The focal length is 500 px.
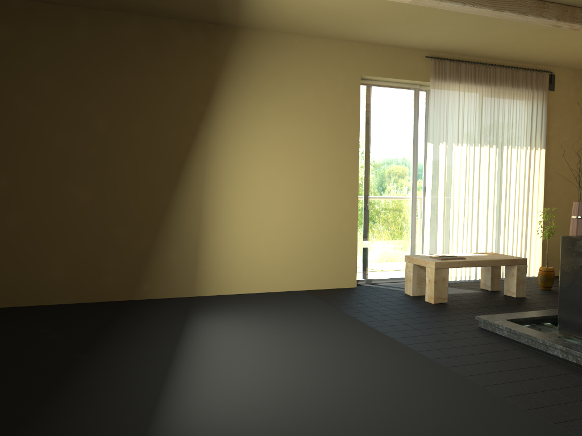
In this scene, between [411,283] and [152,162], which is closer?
[152,162]

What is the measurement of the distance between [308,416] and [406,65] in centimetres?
435

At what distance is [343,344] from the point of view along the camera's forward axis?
11.4 feet

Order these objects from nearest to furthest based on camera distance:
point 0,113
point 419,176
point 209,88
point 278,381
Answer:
point 278,381
point 0,113
point 209,88
point 419,176

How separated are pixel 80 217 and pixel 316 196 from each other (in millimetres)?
2324

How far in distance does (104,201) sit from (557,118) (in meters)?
5.52

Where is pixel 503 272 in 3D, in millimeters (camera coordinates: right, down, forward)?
(2597, 765, 6166)

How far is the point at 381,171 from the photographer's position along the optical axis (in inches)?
228

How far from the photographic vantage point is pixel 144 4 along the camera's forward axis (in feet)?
14.4

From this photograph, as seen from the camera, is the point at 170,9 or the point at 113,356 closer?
the point at 113,356

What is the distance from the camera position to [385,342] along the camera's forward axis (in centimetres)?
354

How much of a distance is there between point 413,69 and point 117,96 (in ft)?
10.5

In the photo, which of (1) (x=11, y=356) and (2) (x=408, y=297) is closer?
(1) (x=11, y=356)

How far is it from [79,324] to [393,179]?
12.0ft

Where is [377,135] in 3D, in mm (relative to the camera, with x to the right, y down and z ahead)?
(981, -848, 5742)

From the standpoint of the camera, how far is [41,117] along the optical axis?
14.5ft

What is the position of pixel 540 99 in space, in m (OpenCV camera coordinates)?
(3.10, -1.38, 6.25)

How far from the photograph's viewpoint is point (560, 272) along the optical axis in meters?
3.71

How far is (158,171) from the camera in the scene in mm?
4777

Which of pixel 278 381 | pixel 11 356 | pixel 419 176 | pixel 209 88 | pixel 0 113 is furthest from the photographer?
pixel 419 176

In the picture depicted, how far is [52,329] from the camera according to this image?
373 cm

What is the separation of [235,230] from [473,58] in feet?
11.4

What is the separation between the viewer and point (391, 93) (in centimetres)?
578
